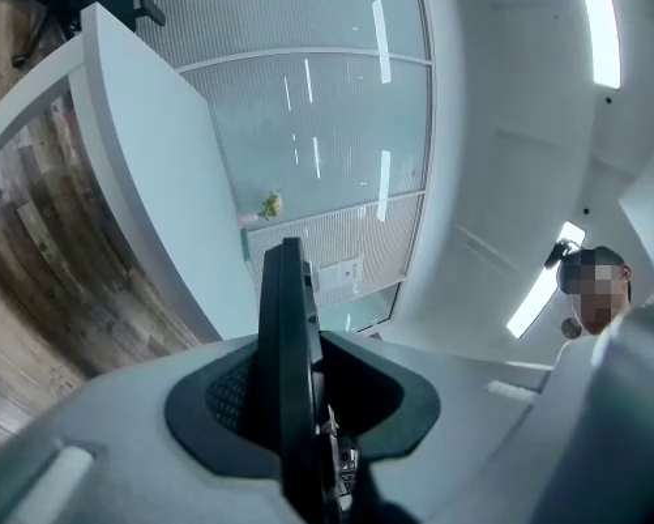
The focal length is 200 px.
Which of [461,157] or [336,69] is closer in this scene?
[336,69]

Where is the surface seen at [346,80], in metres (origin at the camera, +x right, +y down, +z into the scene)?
(0.163, -1.174, 0.978)

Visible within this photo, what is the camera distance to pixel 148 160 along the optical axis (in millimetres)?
202

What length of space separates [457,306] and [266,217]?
10.098 ft

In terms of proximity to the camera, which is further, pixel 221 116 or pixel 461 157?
pixel 461 157

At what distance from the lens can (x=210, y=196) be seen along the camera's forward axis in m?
0.591

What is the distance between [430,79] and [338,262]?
181.8 centimetres

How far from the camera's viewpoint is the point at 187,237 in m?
0.332

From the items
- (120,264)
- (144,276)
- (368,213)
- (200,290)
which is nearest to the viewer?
(200,290)

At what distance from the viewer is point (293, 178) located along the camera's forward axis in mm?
1255

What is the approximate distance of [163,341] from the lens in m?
1.082

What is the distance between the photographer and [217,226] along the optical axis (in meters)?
0.602

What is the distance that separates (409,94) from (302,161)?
1.029 m

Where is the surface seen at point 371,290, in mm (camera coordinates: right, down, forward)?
(539, 351, 2395)

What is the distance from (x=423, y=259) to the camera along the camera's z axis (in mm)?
2446

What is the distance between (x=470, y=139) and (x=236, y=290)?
2511 millimetres

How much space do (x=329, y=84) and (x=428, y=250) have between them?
83.68 inches

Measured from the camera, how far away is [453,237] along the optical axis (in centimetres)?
244.4

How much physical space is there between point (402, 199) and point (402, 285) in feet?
4.200

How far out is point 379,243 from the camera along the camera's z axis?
1953 mm

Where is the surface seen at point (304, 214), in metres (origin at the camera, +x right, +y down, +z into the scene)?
(-0.166, -0.359, 1.460)

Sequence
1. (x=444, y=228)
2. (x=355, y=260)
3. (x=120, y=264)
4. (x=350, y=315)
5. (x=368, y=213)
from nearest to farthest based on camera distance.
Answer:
(x=120, y=264) < (x=368, y=213) < (x=355, y=260) < (x=444, y=228) < (x=350, y=315)

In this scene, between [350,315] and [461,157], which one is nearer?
[461,157]
